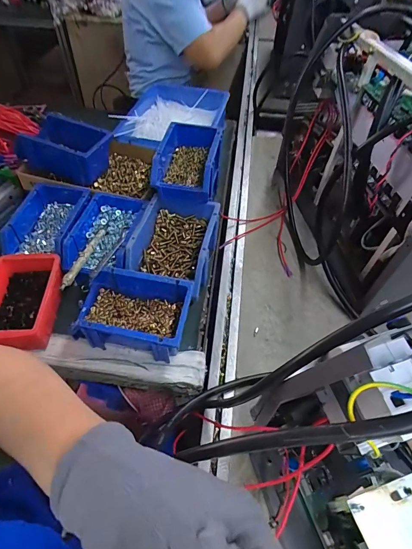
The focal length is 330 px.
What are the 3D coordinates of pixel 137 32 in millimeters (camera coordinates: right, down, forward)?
(-194, -680, 959)

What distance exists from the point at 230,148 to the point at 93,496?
2.680ft

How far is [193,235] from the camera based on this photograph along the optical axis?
58.9 centimetres

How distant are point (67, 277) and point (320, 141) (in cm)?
55.0

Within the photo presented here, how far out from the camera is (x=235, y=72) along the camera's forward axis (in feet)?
4.438

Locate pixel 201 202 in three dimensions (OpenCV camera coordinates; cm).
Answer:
(-0.8, -12.4, 57.4)

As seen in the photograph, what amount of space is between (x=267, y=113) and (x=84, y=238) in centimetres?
79.7

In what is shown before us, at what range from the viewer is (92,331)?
0.418 meters

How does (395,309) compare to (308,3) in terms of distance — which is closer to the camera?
(395,309)

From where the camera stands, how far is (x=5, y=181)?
2.206ft

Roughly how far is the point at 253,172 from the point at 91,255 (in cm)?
46.3

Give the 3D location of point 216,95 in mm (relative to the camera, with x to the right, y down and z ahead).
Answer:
(25, -454, 865)

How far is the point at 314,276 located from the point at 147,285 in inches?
12.47

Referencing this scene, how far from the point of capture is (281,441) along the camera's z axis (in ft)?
0.670

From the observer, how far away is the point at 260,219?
0.708 meters

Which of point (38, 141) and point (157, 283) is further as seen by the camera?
point (38, 141)

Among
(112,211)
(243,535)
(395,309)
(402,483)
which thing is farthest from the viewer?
(112,211)

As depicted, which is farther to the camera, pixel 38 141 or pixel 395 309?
pixel 38 141

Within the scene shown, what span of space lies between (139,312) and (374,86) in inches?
20.47

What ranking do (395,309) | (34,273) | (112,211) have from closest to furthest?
(395,309) < (34,273) < (112,211)

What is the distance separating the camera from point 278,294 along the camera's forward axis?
587 millimetres

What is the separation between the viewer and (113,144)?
0.681m

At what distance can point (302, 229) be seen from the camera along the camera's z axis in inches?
26.69
